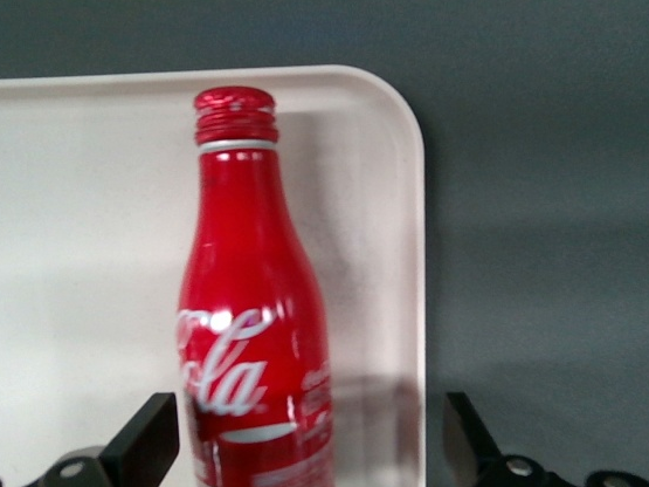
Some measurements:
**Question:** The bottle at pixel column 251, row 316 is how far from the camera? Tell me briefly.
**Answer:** The bottle at pixel column 251, row 316 sits 5.4 in from the camera.

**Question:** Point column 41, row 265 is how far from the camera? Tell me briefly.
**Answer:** Point column 41, row 265 sits 7.5 in from the camera.

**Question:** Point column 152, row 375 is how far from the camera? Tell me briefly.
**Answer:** Point column 152, row 375 sits 7.4 in from the camera.

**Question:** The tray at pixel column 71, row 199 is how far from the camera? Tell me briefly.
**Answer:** The tray at pixel column 71, row 199 sits 7.4 in from the camera.

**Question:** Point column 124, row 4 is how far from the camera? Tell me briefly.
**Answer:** Point column 124, row 4 sits 7.2 in from the camera.

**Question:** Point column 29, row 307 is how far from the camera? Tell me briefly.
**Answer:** Point column 29, row 307 sits 7.5 in from the camera.

